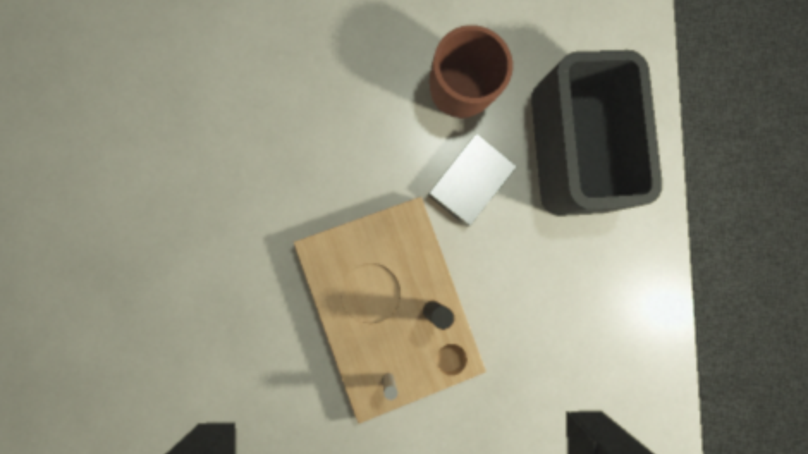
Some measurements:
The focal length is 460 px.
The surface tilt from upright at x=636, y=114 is 2°.
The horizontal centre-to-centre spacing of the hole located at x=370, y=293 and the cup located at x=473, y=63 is 7.7 inches.
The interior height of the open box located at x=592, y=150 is 2.0 inches.
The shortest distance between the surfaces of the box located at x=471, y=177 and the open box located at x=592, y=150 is 0.9 inches.
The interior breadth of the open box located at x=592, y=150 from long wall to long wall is 2.3 inches.
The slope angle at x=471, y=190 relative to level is 0°.
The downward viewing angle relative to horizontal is 84°.
